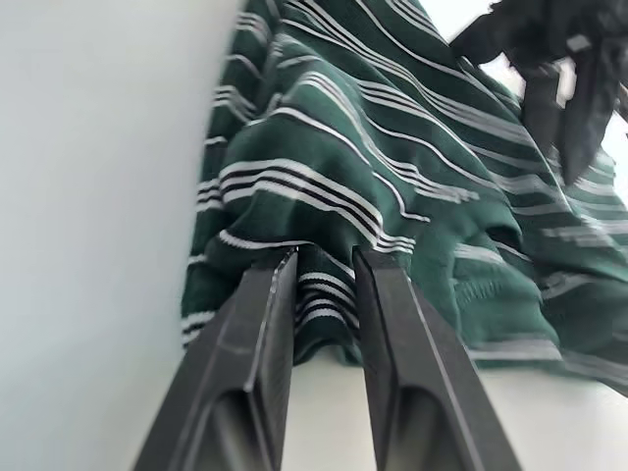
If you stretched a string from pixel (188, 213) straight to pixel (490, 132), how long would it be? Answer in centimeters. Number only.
19.0
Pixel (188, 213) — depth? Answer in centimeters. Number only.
10.8
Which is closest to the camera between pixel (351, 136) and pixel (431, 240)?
pixel (351, 136)
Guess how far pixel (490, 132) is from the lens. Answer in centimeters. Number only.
19.3
